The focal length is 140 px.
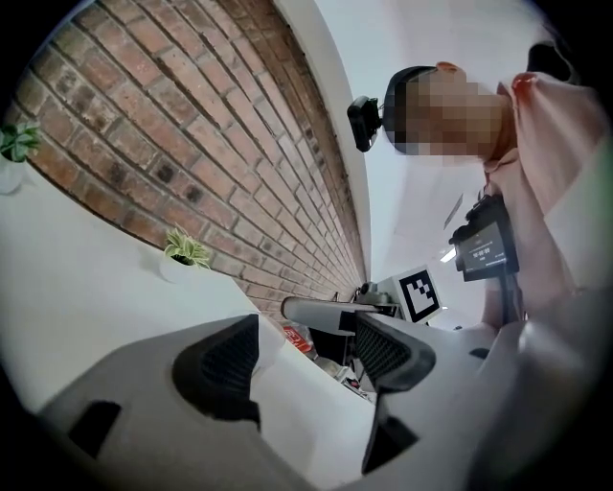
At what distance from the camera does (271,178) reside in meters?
0.416

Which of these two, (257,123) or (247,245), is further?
(247,245)

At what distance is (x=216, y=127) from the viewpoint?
9.48 inches

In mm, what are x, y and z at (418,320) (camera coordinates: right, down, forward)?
(124, 86, 126)

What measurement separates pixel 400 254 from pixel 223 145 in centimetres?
433.6

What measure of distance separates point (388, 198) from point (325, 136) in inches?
38.39

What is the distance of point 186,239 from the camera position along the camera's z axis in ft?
0.625

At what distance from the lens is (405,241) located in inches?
132.39

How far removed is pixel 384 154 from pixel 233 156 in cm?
83.4

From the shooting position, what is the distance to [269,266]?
0.549 m

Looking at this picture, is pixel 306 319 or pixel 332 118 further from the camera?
pixel 332 118

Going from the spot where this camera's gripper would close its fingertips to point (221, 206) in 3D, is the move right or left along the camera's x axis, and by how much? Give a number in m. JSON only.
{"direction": "left", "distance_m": 0.225}

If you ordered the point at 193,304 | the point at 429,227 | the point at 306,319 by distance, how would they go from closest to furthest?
the point at 306,319 → the point at 193,304 → the point at 429,227

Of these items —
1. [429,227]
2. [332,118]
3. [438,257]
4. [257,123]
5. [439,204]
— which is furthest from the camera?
[438,257]

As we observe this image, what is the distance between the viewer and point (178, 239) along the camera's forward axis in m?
0.191

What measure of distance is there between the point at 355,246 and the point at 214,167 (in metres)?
1.369

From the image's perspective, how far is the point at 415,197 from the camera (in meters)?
2.370

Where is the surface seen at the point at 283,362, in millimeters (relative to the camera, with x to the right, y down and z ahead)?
(-41, 203, 203)

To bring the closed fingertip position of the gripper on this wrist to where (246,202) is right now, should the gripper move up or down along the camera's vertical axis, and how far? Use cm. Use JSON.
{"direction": "up", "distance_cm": 16.9}

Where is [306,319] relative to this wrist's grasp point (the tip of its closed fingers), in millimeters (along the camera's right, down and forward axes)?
(-9, 20, 20)

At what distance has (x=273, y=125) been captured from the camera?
341 mm

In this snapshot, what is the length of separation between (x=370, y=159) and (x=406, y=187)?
2476 mm

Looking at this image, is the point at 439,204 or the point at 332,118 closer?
the point at 332,118

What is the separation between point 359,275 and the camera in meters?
2.251

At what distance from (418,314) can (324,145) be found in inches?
25.10

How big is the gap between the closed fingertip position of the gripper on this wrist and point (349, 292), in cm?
219.2

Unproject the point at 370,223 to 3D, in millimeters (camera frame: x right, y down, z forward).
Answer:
(458, -144, 990)
